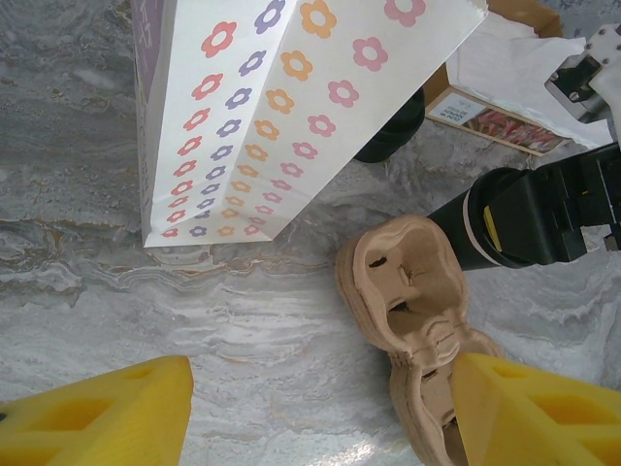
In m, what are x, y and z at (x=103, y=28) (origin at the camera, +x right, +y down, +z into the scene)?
(-0.198, -0.192, 0.352)

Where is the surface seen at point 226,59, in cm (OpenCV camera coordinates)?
(-3.1, -6.1, 13.4)

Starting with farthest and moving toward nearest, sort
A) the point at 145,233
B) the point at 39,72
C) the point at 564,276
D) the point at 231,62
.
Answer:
the point at 564,276 → the point at 39,72 → the point at 145,233 → the point at 231,62

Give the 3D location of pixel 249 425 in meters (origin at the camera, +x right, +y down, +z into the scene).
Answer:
(-0.053, 0.156, 0.307)

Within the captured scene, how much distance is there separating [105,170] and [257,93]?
206mm

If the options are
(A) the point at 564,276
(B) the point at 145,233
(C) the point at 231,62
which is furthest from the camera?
(A) the point at 564,276

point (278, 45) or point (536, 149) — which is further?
point (536, 149)

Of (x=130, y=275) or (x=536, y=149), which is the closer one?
(x=130, y=275)

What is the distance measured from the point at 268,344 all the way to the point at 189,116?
0.227m

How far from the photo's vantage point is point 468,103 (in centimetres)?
43.9

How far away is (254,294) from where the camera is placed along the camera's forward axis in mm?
337

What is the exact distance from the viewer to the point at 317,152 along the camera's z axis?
20.5 cm

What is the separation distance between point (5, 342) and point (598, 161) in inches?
15.84

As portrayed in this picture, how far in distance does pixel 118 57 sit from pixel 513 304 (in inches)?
19.47

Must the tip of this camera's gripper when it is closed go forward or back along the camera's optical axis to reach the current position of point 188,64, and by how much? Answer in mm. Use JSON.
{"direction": "forward", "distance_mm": 26}

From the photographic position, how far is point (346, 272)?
12.19 inches

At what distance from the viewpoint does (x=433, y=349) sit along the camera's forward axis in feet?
1.014

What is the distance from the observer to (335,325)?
1.173 ft

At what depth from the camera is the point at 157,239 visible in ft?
0.997

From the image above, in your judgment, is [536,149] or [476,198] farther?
[536,149]

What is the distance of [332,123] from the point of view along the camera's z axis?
0.596ft

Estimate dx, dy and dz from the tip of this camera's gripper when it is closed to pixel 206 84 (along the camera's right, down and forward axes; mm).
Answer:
(-41, -89, 46)

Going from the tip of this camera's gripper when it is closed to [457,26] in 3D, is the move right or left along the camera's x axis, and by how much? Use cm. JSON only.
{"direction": "right", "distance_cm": 4.4}

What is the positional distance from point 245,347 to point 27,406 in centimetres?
26.4

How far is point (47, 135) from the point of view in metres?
0.310

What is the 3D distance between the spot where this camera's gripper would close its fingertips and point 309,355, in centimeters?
25.9

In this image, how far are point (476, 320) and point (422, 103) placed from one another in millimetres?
241
